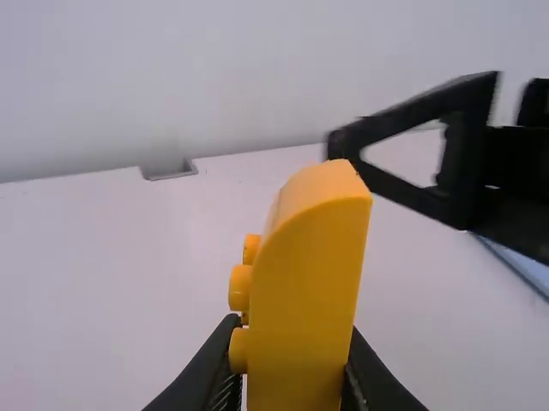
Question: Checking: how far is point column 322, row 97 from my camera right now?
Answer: It's about 0.508 metres away.

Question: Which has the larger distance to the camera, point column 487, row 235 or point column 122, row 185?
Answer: Point column 122, row 185, by depth.

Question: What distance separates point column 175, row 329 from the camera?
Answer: It's roughly 0.275 metres from the lens.

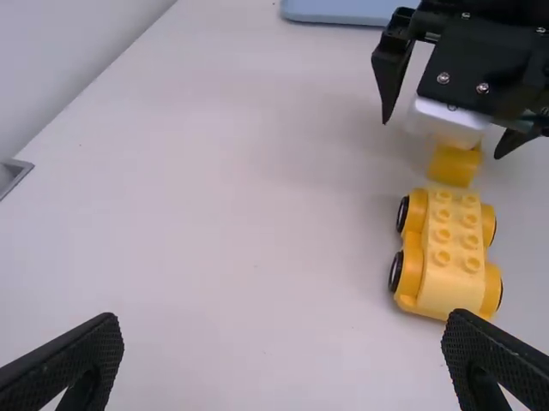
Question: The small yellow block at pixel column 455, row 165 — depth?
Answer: It's roughly 0.267 metres from the lens.

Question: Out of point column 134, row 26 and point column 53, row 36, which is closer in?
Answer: Point column 53, row 36, by the look of it.

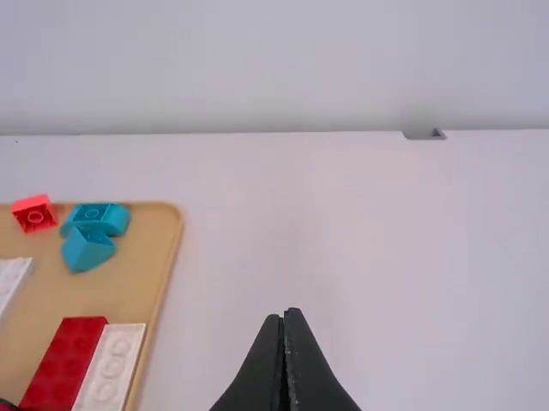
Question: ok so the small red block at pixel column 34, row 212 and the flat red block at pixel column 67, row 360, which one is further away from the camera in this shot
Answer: The small red block is the farther one.

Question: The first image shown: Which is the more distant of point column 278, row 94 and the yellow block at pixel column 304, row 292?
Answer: Point column 278, row 94 is further away.

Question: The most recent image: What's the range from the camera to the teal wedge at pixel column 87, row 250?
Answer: Around 0.307 metres.

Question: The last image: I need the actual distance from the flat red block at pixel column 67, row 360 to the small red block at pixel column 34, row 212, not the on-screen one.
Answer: Roughly 0.188 metres.

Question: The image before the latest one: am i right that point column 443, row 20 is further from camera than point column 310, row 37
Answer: No

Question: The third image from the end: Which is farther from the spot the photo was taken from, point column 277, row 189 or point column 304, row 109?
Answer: Probably point column 304, row 109.

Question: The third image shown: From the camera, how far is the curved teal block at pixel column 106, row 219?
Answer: About 0.342 metres from the camera.

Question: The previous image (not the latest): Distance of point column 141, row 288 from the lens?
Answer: About 0.237 metres from the camera.

